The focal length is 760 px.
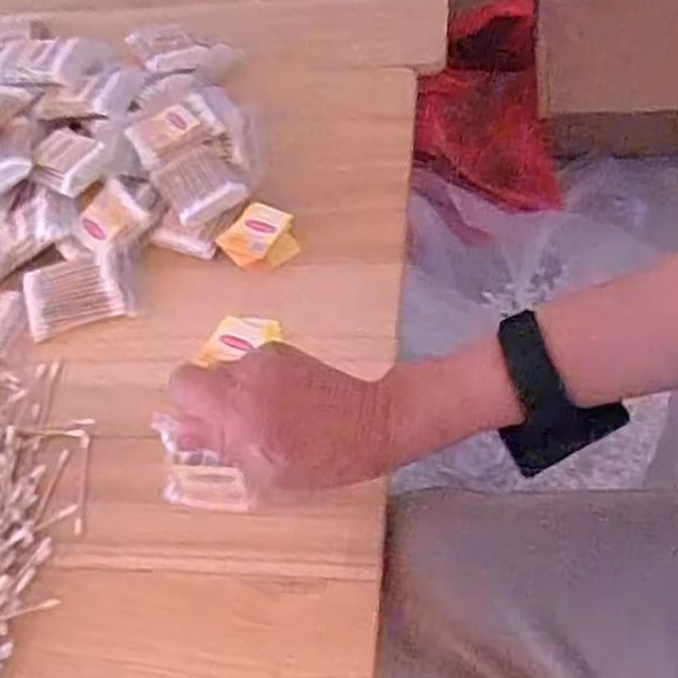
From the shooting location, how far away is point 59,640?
480mm

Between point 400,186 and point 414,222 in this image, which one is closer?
point 400,186

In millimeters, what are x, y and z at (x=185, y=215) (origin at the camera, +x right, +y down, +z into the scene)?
(-121, -99, 619)

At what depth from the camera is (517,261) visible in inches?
41.46

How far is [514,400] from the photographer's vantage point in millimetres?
378

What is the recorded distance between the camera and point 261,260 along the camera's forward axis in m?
0.60

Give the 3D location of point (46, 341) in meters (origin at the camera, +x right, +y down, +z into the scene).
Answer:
(-0.223, 0.002, 0.601)

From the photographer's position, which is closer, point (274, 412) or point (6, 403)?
point (274, 412)

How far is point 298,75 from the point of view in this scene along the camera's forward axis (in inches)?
28.82

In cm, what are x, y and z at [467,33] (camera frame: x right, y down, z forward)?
(18.4, -43.5, 106.8)

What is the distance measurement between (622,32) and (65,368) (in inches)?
35.40

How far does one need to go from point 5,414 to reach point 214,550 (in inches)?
7.56

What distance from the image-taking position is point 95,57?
27.67 inches

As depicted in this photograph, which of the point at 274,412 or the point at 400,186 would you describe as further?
the point at 400,186

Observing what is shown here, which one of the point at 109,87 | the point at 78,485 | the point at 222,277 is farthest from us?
the point at 109,87

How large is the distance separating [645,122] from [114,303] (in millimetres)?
927

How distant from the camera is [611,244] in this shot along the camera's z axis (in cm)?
104.5

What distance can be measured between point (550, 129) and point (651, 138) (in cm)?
18.0

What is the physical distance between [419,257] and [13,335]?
1.855ft

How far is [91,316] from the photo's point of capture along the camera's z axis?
1.985 feet

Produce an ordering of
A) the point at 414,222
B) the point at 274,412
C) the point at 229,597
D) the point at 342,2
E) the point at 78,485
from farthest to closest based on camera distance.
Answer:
the point at 414,222, the point at 342,2, the point at 78,485, the point at 229,597, the point at 274,412

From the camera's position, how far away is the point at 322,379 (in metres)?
0.41

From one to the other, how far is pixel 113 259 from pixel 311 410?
0.974 feet
